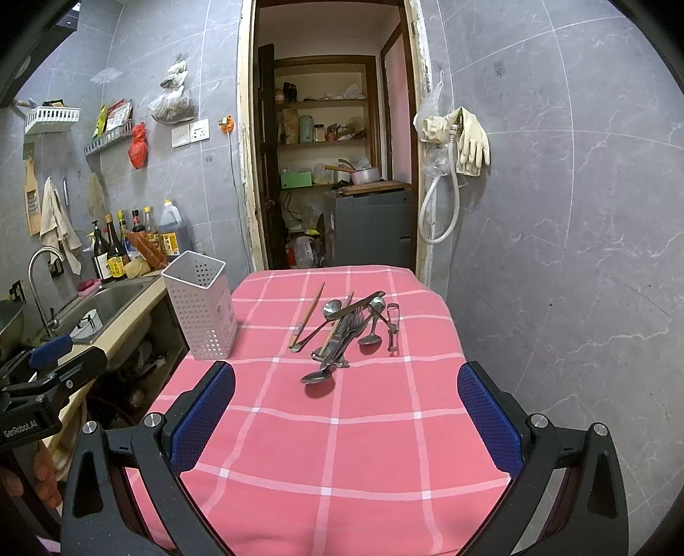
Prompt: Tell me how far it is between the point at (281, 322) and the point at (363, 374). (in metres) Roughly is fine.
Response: 0.22 metres

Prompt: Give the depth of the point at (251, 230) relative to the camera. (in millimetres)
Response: 988 millimetres

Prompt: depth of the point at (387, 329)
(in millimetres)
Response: 457 millimetres

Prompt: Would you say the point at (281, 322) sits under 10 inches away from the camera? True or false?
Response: False

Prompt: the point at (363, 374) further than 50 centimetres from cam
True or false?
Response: False

